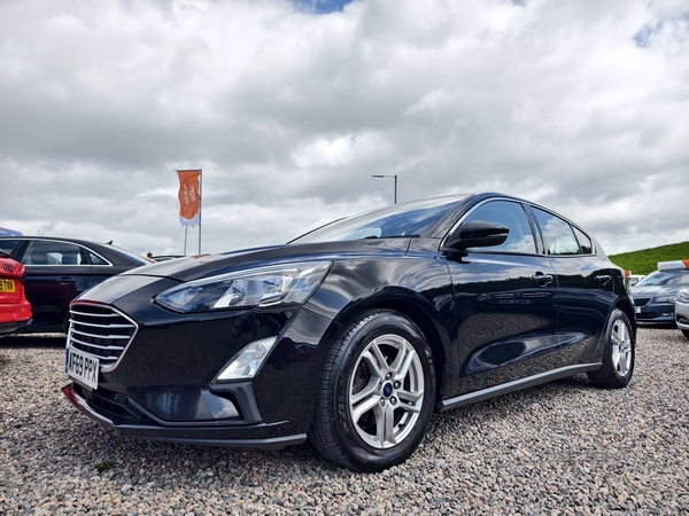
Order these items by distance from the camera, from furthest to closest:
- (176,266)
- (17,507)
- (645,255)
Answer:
(645,255)
(176,266)
(17,507)

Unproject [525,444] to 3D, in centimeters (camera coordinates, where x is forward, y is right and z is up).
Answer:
(281, 96, -99)

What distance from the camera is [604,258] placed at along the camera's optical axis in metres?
4.67

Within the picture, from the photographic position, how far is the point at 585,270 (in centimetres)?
409

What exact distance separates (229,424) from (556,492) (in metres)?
1.38

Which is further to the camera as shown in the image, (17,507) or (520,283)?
(520,283)

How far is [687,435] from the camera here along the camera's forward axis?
3031mm

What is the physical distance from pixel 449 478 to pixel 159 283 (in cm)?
153

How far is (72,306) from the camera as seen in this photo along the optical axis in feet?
8.69

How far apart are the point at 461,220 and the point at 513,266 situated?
19.5 inches

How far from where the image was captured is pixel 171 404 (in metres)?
2.10

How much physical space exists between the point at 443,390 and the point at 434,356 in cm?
18

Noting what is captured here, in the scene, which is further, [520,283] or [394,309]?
[520,283]

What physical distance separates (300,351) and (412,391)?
0.69m

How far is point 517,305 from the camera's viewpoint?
10.5 ft

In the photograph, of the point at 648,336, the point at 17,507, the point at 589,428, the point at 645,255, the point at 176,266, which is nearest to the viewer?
the point at 17,507

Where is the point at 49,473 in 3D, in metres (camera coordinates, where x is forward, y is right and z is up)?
(2.37, -1.31, -0.96)

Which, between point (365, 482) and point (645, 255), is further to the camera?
point (645, 255)

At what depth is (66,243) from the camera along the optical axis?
6445 millimetres

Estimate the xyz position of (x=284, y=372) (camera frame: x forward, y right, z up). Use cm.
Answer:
(211, -24, -45)

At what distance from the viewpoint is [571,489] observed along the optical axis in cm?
226

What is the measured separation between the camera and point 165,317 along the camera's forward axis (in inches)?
84.2

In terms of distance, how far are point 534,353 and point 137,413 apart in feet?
7.77
